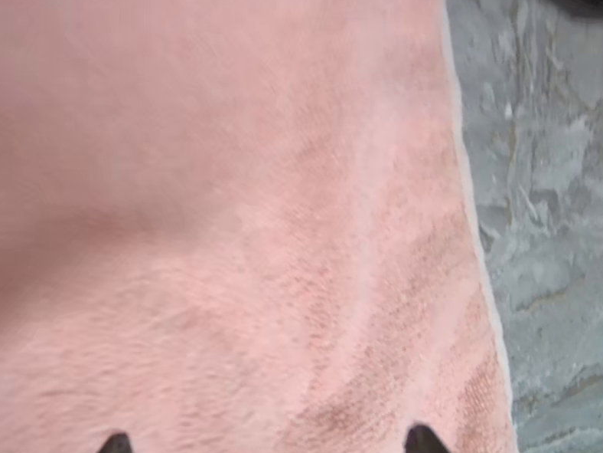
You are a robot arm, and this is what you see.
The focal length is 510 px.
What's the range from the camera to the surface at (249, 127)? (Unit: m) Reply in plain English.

In camera coordinates, the surface at (249, 127) has a depth of 0.164m.

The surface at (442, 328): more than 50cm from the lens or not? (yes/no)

no

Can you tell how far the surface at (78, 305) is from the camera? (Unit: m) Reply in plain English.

The distance from the camera to the surface at (78, 305) is 0.141m.

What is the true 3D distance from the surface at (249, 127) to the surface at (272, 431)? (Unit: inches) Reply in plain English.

Taking depth into account, the surface at (249, 127) and the surface at (272, 431) are 3.8in apart.

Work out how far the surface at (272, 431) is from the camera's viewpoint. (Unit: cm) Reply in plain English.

The distance between the lens and the surface at (272, 431) is 18.4cm.

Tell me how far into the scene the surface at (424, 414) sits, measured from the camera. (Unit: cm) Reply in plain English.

The surface at (424, 414) lies at roughly 23.0cm from the camera.

